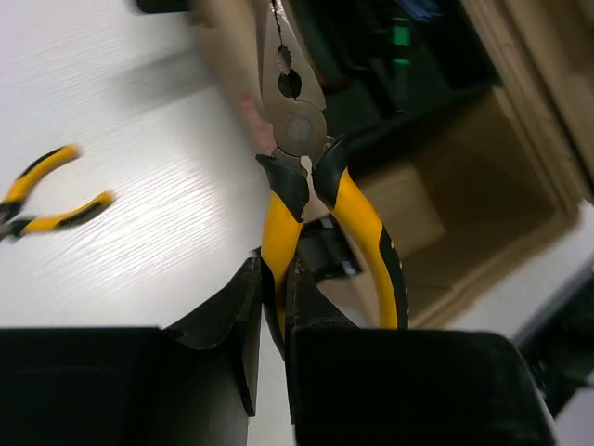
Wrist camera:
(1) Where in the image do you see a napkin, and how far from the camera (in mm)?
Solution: I can't answer that: there isn't a napkin in the photo.
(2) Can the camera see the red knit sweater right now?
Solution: No.
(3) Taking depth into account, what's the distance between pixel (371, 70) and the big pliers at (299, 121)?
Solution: Estimated: 245 millimetres.
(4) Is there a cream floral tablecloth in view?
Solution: No.
